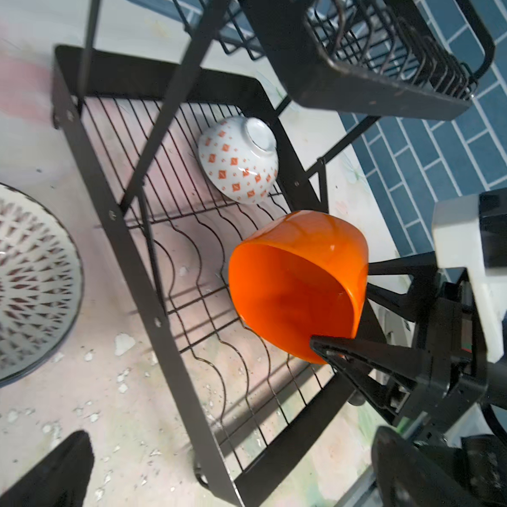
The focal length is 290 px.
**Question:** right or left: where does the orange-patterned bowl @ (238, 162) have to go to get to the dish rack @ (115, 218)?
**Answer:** left

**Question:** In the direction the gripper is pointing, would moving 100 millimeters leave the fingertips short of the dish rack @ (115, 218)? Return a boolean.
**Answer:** true

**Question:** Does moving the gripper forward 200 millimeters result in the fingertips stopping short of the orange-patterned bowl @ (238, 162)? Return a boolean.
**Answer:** true

